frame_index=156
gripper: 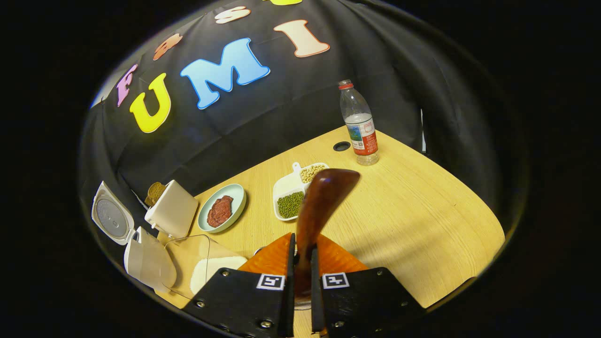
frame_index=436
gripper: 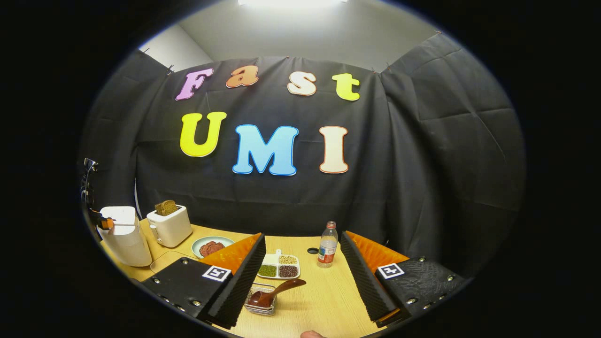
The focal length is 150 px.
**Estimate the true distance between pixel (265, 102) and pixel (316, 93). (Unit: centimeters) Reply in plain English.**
roughly 32.8 cm

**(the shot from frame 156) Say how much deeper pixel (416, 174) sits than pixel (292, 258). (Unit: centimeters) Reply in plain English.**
Around 14.9 cm, I think.

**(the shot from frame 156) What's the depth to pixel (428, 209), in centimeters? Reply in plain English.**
17.6 cm.

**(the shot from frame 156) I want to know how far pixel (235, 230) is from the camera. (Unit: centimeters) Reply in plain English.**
Approximately 33.1 cm.

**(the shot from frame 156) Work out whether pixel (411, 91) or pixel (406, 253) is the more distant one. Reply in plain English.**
Farther: pixel (411, 91)

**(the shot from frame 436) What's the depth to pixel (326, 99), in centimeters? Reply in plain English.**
Depth: 84.8 cm.

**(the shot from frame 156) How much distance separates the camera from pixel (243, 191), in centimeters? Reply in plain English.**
Maybe 41.2 cm.

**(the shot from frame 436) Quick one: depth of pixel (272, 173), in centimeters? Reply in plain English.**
79.4 cm, roughly.

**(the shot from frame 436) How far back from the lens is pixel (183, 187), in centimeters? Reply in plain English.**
Close to 73.1 cm.

